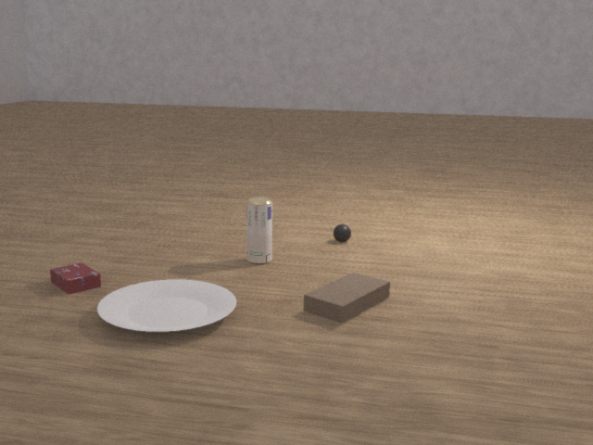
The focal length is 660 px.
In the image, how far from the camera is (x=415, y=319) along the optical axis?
1.11 meters

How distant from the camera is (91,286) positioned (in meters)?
1.21

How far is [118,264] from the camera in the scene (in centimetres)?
135.4

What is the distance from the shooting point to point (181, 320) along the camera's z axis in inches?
42.38

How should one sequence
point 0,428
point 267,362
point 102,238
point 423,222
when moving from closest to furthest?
point 0,428, point 267,362, point 102,238, point 423,222

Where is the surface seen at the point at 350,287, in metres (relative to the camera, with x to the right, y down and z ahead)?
(0.096, 0.116, 1.166)

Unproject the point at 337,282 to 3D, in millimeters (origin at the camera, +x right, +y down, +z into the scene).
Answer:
(75, 109, 1192)

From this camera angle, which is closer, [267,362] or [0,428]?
[0,428]

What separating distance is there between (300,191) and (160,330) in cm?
112.8

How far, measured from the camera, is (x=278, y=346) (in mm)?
1001

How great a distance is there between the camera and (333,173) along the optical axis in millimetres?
2375

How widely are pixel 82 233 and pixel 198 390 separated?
32.69 inches

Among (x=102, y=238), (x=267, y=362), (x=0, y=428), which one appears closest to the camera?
(x=0, y=428)

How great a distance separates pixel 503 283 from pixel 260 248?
19.22 inches

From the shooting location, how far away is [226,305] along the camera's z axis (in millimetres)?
1113

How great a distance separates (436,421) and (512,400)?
0.12 meters

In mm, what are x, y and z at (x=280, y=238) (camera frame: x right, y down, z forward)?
(-39, 39, 1561)

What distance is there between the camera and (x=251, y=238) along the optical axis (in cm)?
135.8

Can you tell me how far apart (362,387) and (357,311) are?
0.25 meters

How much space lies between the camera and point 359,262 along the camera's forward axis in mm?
1398

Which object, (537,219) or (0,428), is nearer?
(0,428)

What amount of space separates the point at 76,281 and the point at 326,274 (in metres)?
0.48
